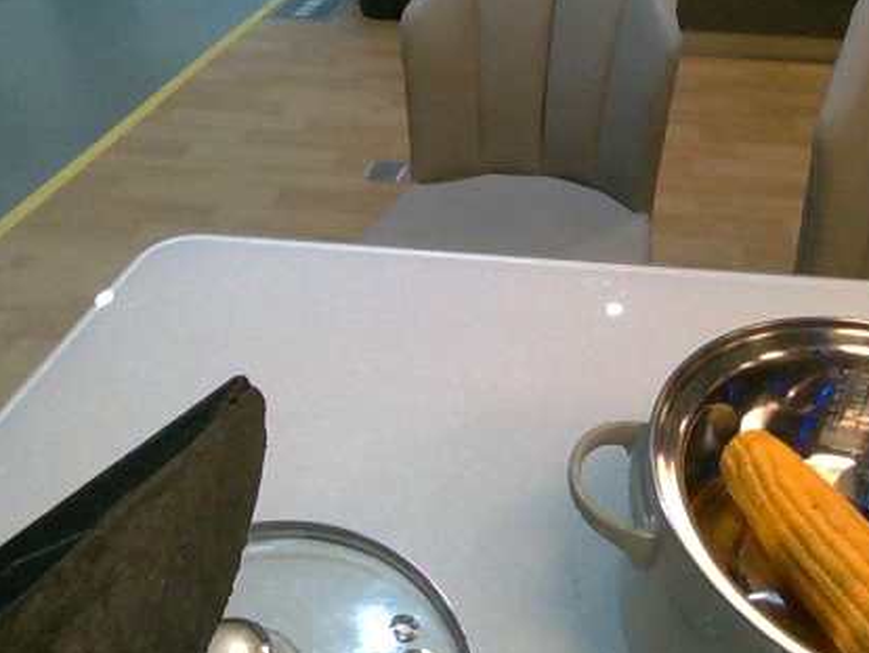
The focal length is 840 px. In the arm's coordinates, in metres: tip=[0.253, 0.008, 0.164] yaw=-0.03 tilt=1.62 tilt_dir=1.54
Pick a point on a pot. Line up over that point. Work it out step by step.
Pot: pixel (670, 635)
Going straight down, the gripper lands: below the image
Error right in the image: about 0.064 m
Error up in the image: about 0.170 m
Image right, in the arm's axes = (cos(yaw), sin(yaw)) = (cos(-0.03), sin(-0.03)) = (1.000, -0.030)
Image up, in the arm's axes = (-sin(yaw), cos(yaw)) = (0.030, 1.000)
Move = error right * image right + error up * image up = 0.064 * (1.000, -0.030) + 0.170 * (0.030, 1.000) = (0.069, 0.168) m
Goal = tip + move = (0.253, 0.008) + (0.069, 0.168) = (0.322, 0.176) m
Length of the move = sqrt(0.069^2 + 0.168^2) = 0.182 m
Lined up to begin with (within 0.02 m)? 0.182 >= 0.02, so no
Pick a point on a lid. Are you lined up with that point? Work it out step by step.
Lid: pixel (338, 649)
Going straight down, the gripper lands: below the image
Error right in the image: about -0.099 m
Error up in the image: about 0.216 m
Image right, in the arm's axes = (cos(yaw), sin(yaw)) = (cos(-0.03), sin(-0.03)) = (1.000, -0.030)
Image up, in the arm's axes = (-sin(yaw), cos(yaw)) = (0.030, 1.000)
Move = error right * image right + error up * image up = -0.099 * (1.000, -0.030) + 0.216 * (0.030, 1.000) = (-0.093, 0.219) m
Goal = tip + move = (0.253, 0.008) + (-0.093, 0.219) = (0.160, 0.227) m
Length of the move = sqrt((-0.093)^2 + 0.219^2) = 0.238 m
Lined up (within 0.02 m)? 0.238 >= 0.02, so no
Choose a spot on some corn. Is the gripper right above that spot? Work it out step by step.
Corn: pixel (842, 559)
Going straight down, the gripper lands: below the image
Error right in the image: about 0.144 m
Error up in the image: about 0.190 m
Image right, in the arm's axes = (cos(yaw), sin(yaw)) = (cos(-0.03), sin(-0.03)) = (1.000, -0.030)
Image up, in the arm's axes = (-sin(yaw), cos(yaw)) = (0.030, 1.000)
Move = error right * image right + error up * image up = 0.144 * (1.000, -0.030) + 0.190 * (0.030, 1.000) = (0.150, 0.186) m
Goal = tip + move = (0.253, 0.008) + (0.150, 0.186) = (0.403, 0.194) m
Length of the move = sqrt(0.150^2 + 0.186^2) = 0.239 m
Lined up (within 0.02 m)? 0.239 >= 0.02, so no
